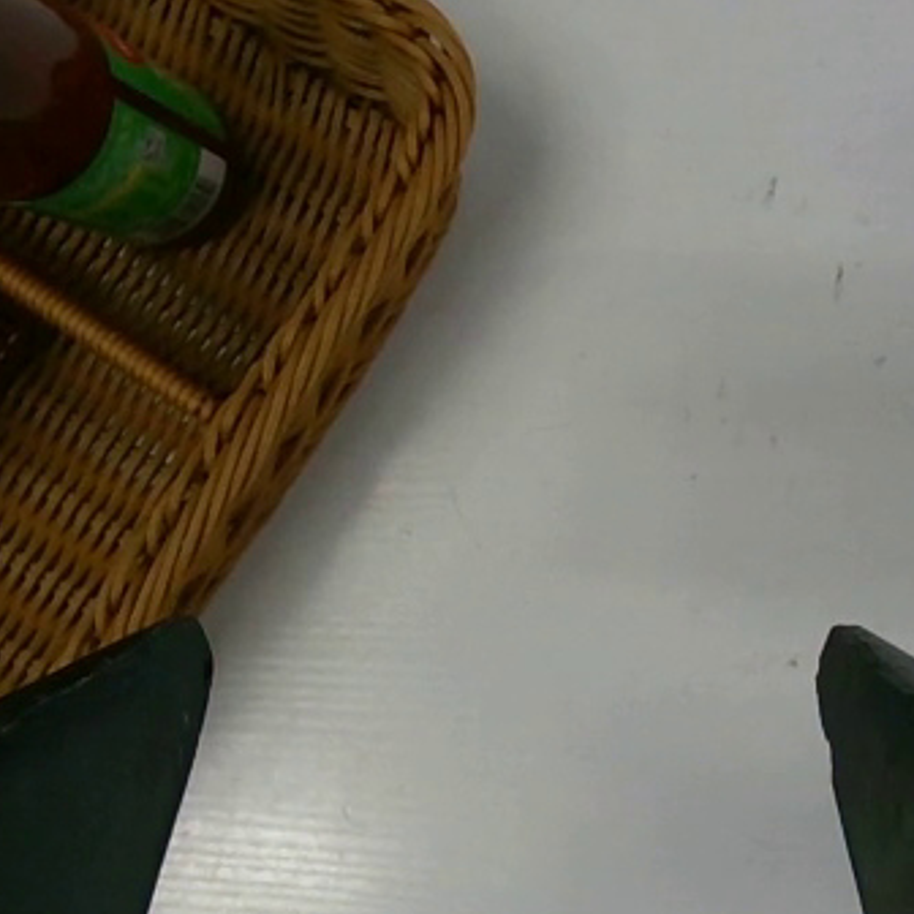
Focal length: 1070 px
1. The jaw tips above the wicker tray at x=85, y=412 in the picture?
No.
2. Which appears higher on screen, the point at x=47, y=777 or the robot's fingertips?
The robot's fingertips are higher in the frame.
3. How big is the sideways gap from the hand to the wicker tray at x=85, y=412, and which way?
That's 144 mm left.
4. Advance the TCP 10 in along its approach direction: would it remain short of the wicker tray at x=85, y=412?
no
